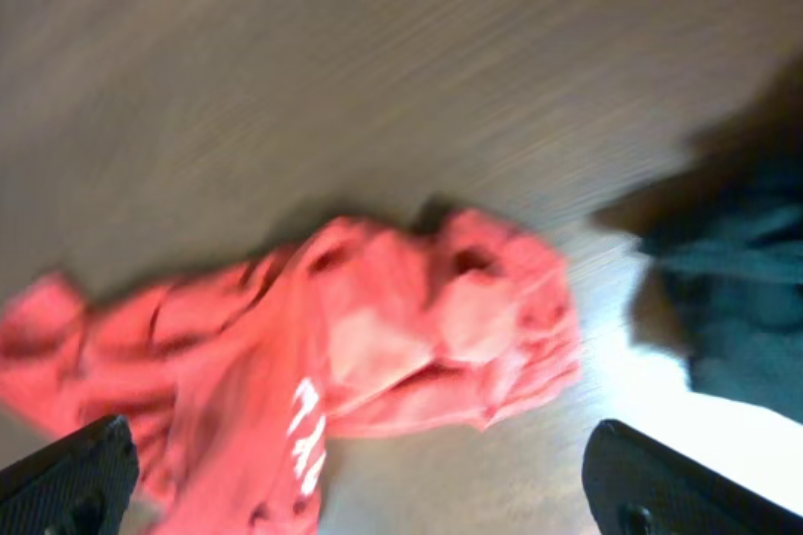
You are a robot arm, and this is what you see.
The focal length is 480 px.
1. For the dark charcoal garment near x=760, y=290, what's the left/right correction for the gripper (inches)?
right 9.7 in
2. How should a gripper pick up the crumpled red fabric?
Pinch a raised fold of the fabric between the fingers and lift it gently.
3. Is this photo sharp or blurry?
It is blurry, with soft edges and little fine detail on the fabric.
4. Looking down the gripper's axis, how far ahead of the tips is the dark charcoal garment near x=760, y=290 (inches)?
7.5 in
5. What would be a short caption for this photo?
Crumpled red cloth between gripper fingers
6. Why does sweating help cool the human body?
Sweat takes heat away from the skin as it evaporates.
